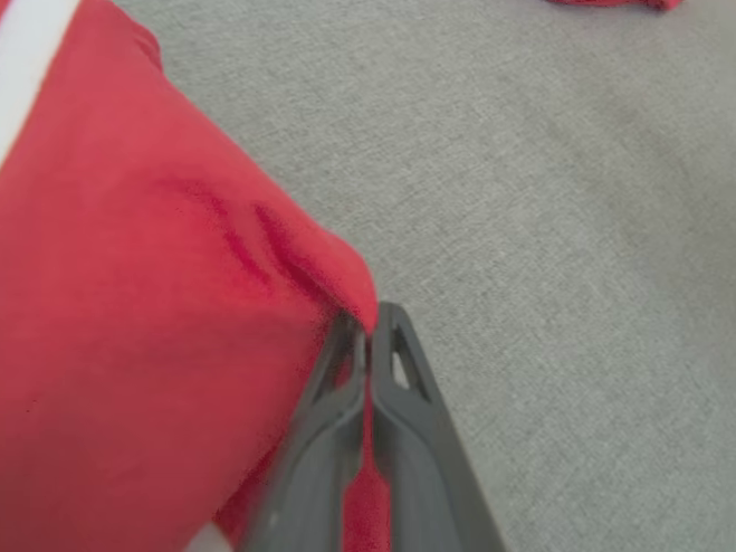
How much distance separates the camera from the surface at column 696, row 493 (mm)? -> 196
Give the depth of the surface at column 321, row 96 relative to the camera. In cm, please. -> 19.6
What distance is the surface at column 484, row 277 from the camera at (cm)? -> 18.5
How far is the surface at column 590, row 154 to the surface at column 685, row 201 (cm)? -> 5.4
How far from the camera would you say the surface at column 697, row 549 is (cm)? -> 18.6
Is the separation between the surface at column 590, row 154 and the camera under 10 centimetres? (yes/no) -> no
